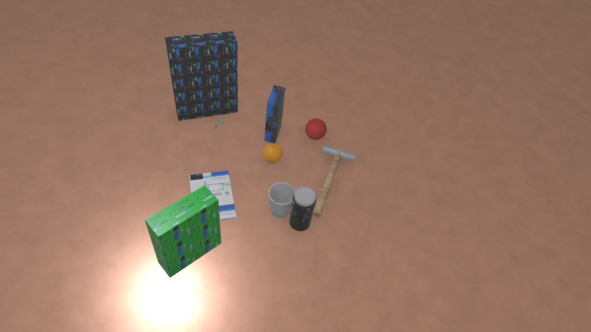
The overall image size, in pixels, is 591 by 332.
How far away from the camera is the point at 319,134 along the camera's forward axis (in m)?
1.427

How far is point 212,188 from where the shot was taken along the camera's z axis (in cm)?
128.3

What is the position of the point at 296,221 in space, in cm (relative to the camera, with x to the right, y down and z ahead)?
(0.3, 15.5, 118.8)

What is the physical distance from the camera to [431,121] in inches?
62.81

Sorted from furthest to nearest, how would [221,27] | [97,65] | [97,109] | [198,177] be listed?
[221,27] → [97,65] → [97,109] → [198,177]

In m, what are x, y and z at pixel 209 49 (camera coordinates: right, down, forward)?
(-0.261, -0.356, 1.282)

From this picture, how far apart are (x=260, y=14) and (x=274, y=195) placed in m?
1.061

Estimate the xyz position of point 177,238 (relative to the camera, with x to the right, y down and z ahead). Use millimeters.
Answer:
(-280, 171, 997)

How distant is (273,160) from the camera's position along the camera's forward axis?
4.419ft

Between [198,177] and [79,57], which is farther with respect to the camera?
[79,57]

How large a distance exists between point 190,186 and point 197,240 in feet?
0.822

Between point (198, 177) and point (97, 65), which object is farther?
point (97, 65)

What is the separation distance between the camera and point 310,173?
1.373 meters

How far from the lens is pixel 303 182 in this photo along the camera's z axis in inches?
52.98

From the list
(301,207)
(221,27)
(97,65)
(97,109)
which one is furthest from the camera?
(221,27)

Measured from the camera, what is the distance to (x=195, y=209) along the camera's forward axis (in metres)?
0.995

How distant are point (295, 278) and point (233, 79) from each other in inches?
26.78

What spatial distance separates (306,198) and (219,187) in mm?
305

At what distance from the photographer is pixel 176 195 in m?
1.265

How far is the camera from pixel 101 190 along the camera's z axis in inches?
49.27

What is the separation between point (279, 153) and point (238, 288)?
44.7cm

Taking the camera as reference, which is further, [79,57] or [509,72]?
[509,72]

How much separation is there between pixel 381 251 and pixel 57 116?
114.8cm
